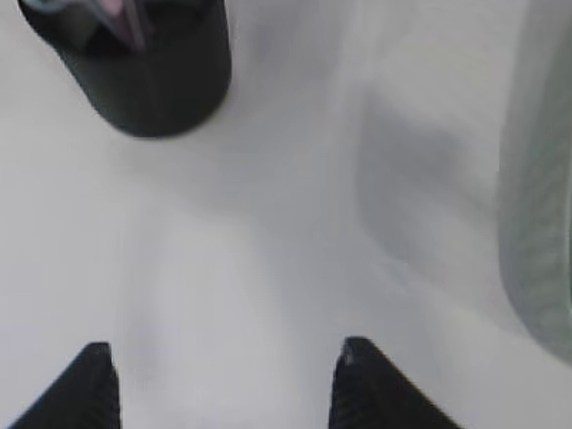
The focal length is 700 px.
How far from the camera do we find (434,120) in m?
0.36

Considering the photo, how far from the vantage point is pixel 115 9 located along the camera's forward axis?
29.0cm

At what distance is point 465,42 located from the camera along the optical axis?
0.38 m

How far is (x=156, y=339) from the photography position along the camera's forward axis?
339 mm

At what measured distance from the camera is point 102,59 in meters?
0.26

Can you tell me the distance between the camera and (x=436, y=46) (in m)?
0.38

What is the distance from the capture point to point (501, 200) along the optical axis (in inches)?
14.02

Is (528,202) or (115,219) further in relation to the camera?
(115,219)

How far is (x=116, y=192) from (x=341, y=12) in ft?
0.50

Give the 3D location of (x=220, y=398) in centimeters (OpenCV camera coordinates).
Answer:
(-3.1, 8.8, 33.4)

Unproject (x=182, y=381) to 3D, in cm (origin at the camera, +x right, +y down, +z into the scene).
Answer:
(-5.0, 8.0, 33.5)

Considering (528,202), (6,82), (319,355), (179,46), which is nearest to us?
(179,46)

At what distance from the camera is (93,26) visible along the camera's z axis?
0.998 ft

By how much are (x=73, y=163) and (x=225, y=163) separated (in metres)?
0.08

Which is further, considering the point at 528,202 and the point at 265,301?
the point at 265,301

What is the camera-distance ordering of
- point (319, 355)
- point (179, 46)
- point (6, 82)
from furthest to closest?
point (6, 82) → point (319, 355) → point (179, 46)

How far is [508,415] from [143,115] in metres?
0.22

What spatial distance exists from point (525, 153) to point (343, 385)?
0.923 ft

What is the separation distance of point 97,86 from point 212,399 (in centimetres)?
15.5

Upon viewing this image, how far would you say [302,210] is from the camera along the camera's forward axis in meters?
0.35

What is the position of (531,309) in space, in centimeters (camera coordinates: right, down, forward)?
(10.3, 4.0, 30.7)

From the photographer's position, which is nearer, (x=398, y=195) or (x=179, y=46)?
(x=179, y=46)

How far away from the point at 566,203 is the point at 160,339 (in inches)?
7.49
